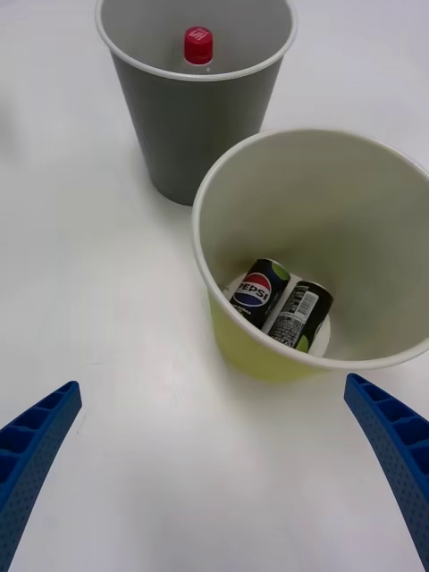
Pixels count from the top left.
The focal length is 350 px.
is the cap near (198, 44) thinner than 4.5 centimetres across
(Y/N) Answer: Y
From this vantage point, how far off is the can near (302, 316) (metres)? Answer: 0.394 metres
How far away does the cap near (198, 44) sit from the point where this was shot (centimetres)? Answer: 36.1 centimetres
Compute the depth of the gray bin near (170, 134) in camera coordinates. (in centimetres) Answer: 39.5 centimetres
